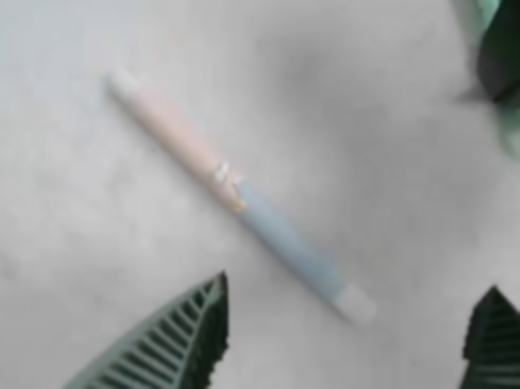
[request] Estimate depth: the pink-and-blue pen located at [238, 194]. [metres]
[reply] approximately 0.196 m
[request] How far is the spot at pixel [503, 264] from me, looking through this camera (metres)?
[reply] approximately 0.186 m
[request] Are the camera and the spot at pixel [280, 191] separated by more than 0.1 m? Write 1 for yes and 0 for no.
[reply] 1
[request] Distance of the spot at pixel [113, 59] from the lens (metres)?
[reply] approximately 0.217 m
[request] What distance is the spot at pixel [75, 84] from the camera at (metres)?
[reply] approximately 0.214 m
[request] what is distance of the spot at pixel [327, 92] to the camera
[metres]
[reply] approximately 0.210 m
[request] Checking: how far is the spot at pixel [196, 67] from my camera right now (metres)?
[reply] approximately 0.215 m
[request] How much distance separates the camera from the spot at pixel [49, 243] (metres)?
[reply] approximately 0.192 m
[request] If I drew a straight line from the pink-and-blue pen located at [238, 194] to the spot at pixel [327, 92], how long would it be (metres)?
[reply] approximately 0.061 m
